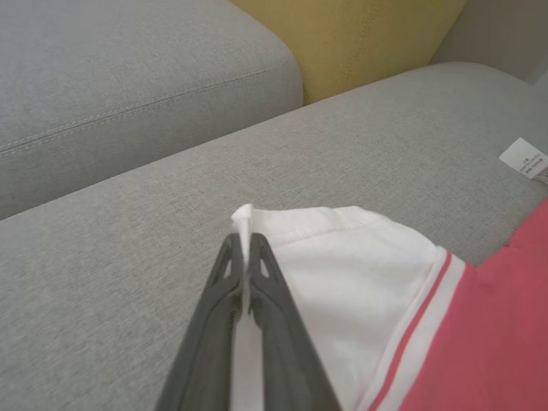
Prompt: Is the camera more than 19 centimeters away from point (162, 337)?
A: Yes
B: No
Response: B

Prompt: Is the camera more than 10 centimeters away from the small white label @ (530, 160)?
A: No
B: Yes
Response: B

Prompt: Is the camera more than 7 centimeters away from point (312, 264)?
A: No
B: Yes
Response: B

Prompt: Is the camera more than 47 centimeters away from point (414, 132)?
A: Yes
B: No
Response: B

Prompt: Is the camera more than 10 centimeters away from point (373, 159)?
A: Yes
B: No
Response: A

Prompt: Is the camera more than 30 centimeters away from point (343, 248)?
A: No
B: Yes
Response: A

Prompt: Need the farther of point (194, 255) and point (425, 172) from the camera.
A: point (194, 255)
B: point (425, 172)
Response: B

